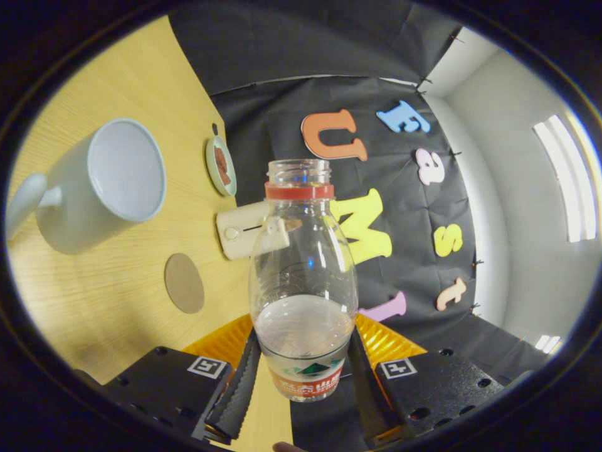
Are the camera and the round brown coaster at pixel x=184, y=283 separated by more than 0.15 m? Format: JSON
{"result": true}
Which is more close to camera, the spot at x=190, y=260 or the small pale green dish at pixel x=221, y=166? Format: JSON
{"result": "spot at x=190, y=260"}
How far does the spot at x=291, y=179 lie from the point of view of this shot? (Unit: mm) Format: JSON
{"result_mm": 89}
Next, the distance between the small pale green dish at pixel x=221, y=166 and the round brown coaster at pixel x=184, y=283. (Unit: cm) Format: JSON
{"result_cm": 36.8}
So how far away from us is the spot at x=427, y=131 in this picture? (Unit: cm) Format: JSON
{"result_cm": 102.7}
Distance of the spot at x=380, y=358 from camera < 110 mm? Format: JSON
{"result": true}
